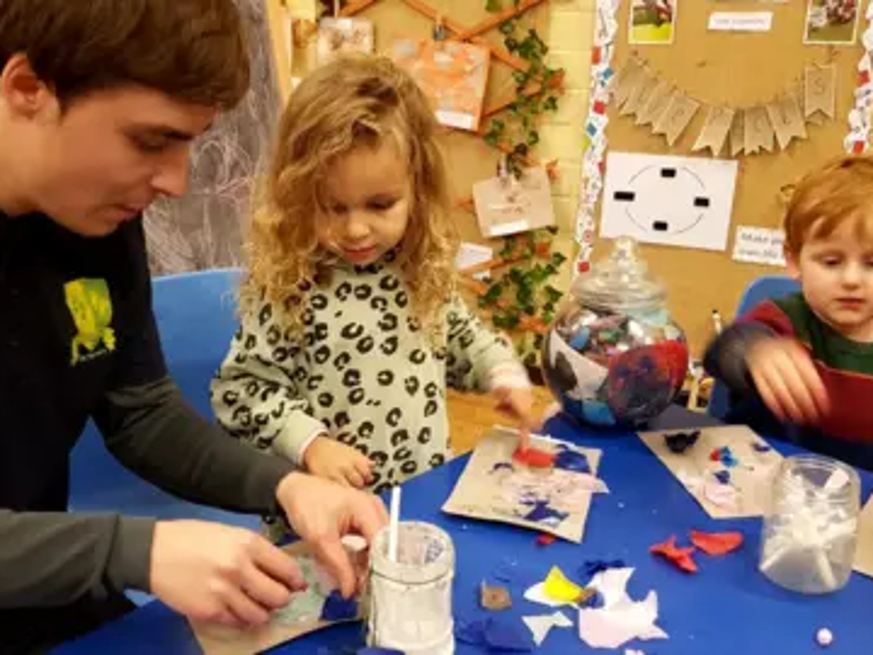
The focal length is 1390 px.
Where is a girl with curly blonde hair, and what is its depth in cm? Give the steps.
Location: (357, 289)
Edges: (357, 57), (357, 483)
Size in pixels = 483 - 57 = 426 px
Physical size ~ 48.2 cm
Distance from the camera = focal length * physical size / size in pixels = 1390 * 48.2 / 426 = 157.3 cm
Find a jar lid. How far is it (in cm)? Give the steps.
Location: (619, 282)
Edges: (573, 287), (658, 282)
Size in pixels = sqrt((658 - 573)**2 + (287 - 282)**2) = 85 px
Physical size ~ 9.4 cm
Distance from the camera = focal length * physical size / size in pixels = 1390 * 9.4 / 85 = 153.7 cm
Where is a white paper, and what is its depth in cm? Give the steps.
Location: (670, 200)
Edges: (605, 195), (731, 204)
Size in pixels = sqrt((731 - 605)**2 + (204 - 195)**2) = 126 px
Physical size ~ 26.9 cm
Distance from the camera = focal length * physical size / size in pixels = 1390 * 26.9 / 126 = 296.8 cm
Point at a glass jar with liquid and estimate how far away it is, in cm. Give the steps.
Location: (811, 525)
Edges: (801, 593), (820, 457)
Size in pixels = sqrt((820 - 801)**2 + (593 - 457)**2) = 137 px
Physical size ~ 12.6 cm
Distance from the camera = focal length * physical size / size in pixels = 1390 * 12.6 / 137 = 127.8 cm
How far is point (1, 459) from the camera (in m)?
1.333
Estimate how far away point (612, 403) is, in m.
1.517
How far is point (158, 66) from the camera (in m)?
1.145
